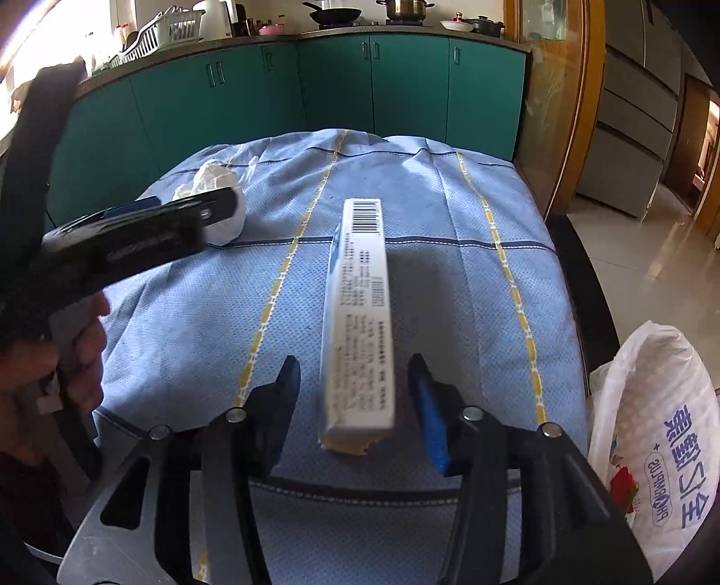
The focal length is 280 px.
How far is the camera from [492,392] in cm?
12.2

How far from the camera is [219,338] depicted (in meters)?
0.152

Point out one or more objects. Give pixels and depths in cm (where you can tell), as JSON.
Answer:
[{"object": "white plastic bag", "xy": [653, 428]}, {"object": "long white cardboard box", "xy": [361, 315], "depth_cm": 10.9}, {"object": "light blue woven tablecloth", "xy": [405, 215], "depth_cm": 21.9}]

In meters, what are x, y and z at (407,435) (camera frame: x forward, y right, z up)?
(0.112, 0.023, -0.065)

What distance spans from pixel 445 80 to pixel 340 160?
1.342 metres

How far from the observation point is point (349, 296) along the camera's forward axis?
4.54 inches

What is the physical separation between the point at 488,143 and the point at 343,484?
170.8 centimetres

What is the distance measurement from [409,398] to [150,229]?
0.442 ft

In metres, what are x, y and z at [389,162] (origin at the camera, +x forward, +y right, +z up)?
(0.291, 0.037, 0.147)

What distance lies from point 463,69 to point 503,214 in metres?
1.417

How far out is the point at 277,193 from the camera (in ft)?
0.835

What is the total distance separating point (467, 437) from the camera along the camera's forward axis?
6.8 centimetres

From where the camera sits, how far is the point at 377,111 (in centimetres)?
133.0

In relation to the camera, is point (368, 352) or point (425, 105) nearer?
point (368, 352)

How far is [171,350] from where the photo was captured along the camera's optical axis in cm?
14.7

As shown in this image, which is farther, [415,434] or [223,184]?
[223,184]

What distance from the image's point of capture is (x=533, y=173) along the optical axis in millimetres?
1060

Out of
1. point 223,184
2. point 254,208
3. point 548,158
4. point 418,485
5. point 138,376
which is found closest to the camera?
point 418,485
